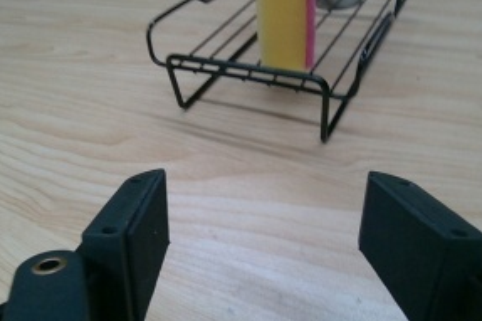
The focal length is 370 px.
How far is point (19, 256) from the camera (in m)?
0.197
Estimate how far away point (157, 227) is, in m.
0.093
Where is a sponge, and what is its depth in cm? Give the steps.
Location: (296, 24)
Edge pixels: (257, 26), (313, 26)
Span in pixels = 313 - 257 = 56 px
Actual span ≈ 3.0 cm
Distance = focal length · actual span / span in pixels = 370 · 3.0 / 56 = 19.8 cm
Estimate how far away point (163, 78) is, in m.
0.307
